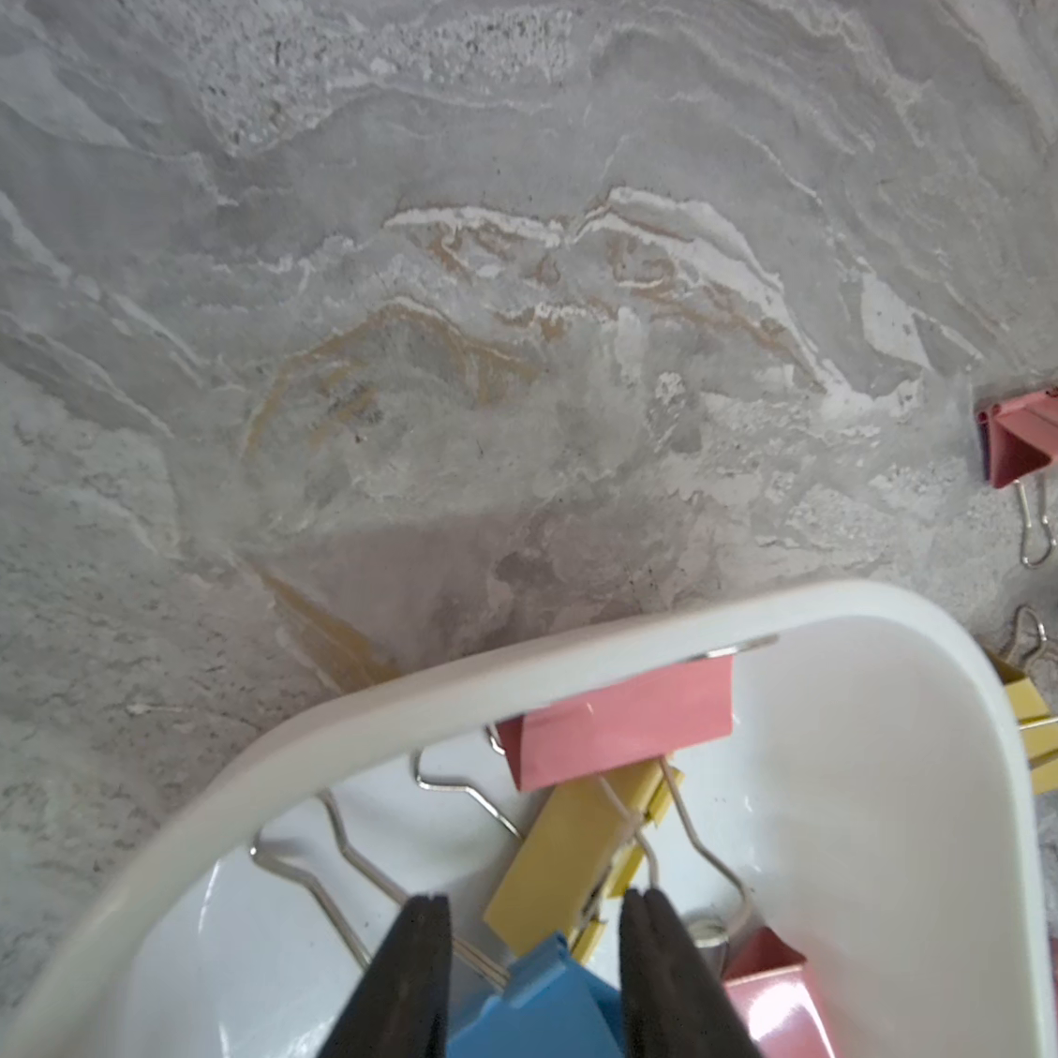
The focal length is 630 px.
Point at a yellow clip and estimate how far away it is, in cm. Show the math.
Pixel: (572, 865)
Endpoints: (530, 828), (629, 879)
Size in pixels = √((629 - 530)² + (879 - 828)²) = 111 px
Real size ≈ 2.3 cm
Distance = focal length × real size / size in pixels = 630 × 2.3 / 111 = 13.1 cm
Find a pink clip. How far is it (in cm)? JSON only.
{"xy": [766, 975], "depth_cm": 15.6}
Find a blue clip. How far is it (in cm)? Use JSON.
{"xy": [503, 1052], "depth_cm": 11.4}
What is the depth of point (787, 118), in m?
0.173
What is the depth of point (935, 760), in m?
0.118
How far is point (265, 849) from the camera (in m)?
0.122
